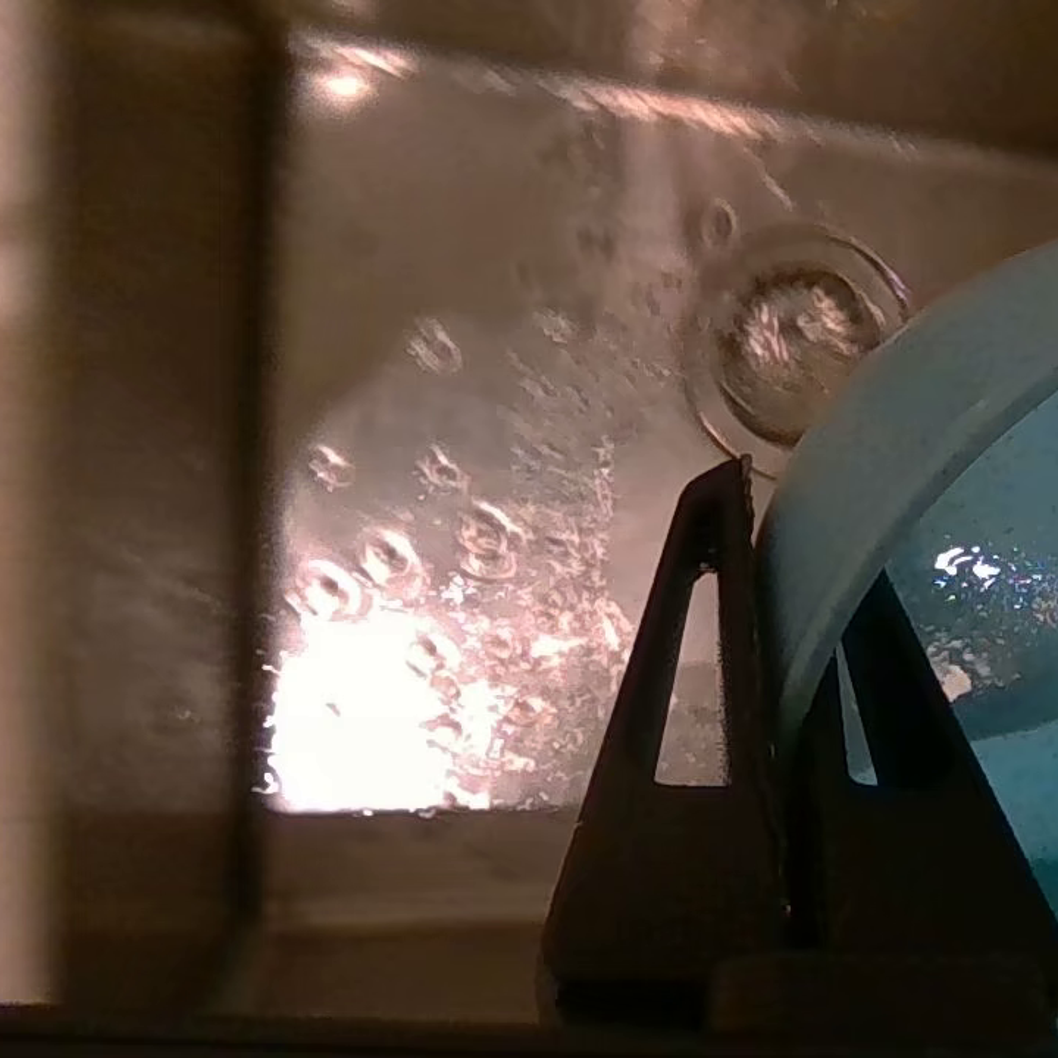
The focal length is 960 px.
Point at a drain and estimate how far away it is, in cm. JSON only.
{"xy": [801, 299], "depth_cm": 41.5}
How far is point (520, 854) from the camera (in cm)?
42.5
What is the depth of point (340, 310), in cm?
36.0
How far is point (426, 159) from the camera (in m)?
0.361
